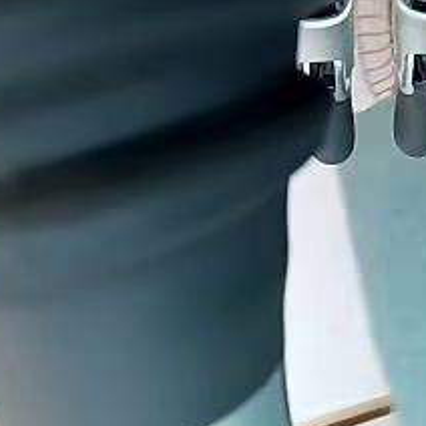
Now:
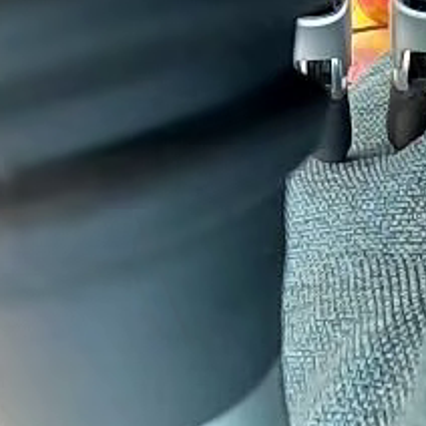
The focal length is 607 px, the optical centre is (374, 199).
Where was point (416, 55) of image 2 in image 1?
on the gripper
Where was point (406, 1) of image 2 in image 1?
on the gripper
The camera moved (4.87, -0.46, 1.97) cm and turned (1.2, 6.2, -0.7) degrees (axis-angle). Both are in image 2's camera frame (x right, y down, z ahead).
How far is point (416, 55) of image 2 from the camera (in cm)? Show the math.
In image 1: it moves with the camera, so can't triangulate
Depth: about 14.3 cm
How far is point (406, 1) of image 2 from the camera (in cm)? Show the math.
In image 1: it moves with the camera, so can't triangulate
Depth: about 13.3 cm
